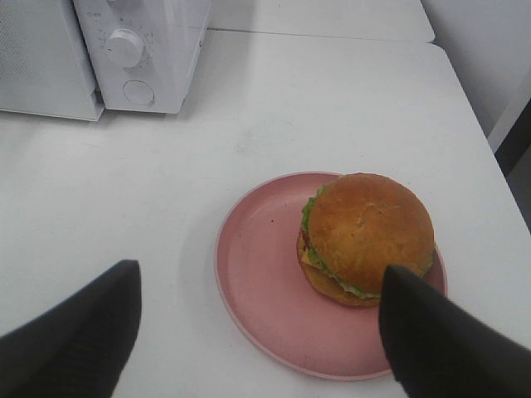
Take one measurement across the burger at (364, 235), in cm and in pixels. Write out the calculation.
Real span ≈ 11.5 cm
Edge pixels: (304, 274), (420, 200)
Span in pixels = √((420 - 304)² + (274 - 200)²) = 138 px
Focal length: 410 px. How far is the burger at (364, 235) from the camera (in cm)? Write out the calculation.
Depth = focal length · real span / span in pixels = 410 · 11.5 / 138 = 34.2 cm
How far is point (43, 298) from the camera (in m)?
0.371
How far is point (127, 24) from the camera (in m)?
0.434
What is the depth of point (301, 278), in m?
0.385
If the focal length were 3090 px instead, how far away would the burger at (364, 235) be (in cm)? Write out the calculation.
Depth = focal length · real span / span in pixels = 3090 · 11.5 / 138 = 257.5 cm
